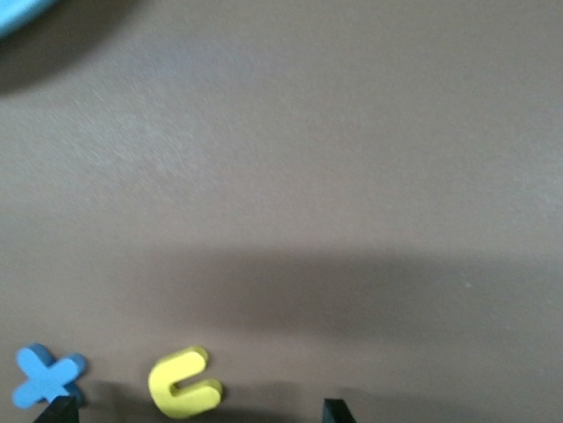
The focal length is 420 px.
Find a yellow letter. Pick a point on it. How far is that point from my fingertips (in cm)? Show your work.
Where the fingertips would meet: at (204, 408), depth ≈ 16.4 cm
Yellow letter: at (179, 402), depth ≈ 15.6 cm
Ahead = object depth - fingertip depth = 15.6 - 16.4 = -0.8 cm
Right of the fingertips ≈ -0.9 cm
Down from the fingertips ≈ -0.5 cm
Total distance = sqrt(ahead^2 + right^2 + down^2) = sqrt((-0.8)^2 + (-0.9)^2 + (-0.5)^2) = 1.3 cm
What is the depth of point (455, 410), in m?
0.160
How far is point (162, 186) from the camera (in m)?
0.157
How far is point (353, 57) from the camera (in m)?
0.150
